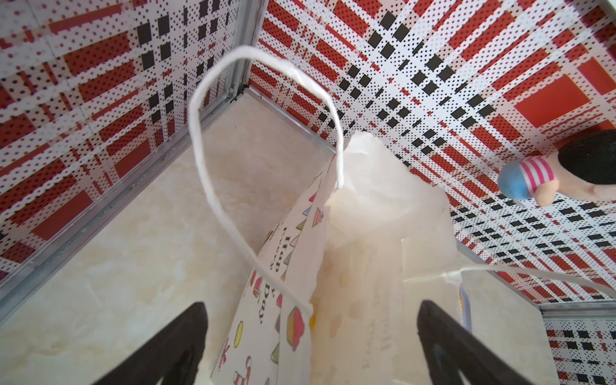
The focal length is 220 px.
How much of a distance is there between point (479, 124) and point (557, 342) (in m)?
0.787

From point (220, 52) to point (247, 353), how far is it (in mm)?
476

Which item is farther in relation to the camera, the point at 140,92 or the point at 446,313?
the point at 140,92

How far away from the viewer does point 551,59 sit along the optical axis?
0.335 metres

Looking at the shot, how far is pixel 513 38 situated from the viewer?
333 mm

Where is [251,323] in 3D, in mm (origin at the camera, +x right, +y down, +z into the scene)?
(-55, 115, 198)

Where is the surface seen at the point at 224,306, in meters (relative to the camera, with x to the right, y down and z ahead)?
(-0.129, 0.161, 0.319)

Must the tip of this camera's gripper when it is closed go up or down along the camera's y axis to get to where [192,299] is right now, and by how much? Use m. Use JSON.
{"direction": "down", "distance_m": 0.095}

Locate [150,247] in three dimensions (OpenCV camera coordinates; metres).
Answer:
(-0.229, 0.077, 0.308)

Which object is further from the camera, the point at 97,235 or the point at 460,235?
the point at 460,235

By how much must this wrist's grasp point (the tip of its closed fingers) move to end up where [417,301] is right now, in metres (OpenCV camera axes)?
(0.094, 0.042, 0.097)

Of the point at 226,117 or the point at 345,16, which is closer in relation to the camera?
the point at 345,16

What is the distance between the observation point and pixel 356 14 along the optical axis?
38.2 centimetres

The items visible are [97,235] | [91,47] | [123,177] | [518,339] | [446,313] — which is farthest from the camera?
[518,339]

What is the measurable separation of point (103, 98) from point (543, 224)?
920 mm

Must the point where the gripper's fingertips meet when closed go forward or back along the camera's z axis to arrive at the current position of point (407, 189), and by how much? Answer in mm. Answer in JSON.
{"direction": "forward", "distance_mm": 112}

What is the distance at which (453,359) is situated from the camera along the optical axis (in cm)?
7.1

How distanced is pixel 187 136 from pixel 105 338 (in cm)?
32.9

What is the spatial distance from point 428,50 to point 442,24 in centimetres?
3.9

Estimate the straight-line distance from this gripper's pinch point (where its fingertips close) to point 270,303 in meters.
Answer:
0.089

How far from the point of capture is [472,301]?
1.878 ft

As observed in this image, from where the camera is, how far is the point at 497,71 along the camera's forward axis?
0.369 meters

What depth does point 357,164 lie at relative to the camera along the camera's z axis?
209mm

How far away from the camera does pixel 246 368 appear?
0.175 metres

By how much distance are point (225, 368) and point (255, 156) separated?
33.3cm

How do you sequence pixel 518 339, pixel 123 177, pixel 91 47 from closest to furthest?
pixel 91 47, pixel 123 177, pixel 518 339

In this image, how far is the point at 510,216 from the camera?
0.581 meters
